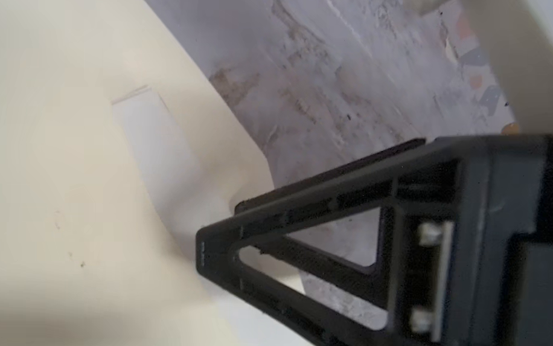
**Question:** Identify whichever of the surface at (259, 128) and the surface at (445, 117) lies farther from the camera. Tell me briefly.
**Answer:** The surface at (445, 117) sits farther back.

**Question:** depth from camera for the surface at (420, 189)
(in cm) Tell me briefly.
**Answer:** Its depth is about 11.2 centimetres.

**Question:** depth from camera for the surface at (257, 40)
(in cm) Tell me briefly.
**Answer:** Maybe 27.5 centimetres.

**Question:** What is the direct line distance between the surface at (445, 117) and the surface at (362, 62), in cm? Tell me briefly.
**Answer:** It's about 16.0 centimetres.

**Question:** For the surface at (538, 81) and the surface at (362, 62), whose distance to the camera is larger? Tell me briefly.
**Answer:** I'd go with the surface at (362, 62).

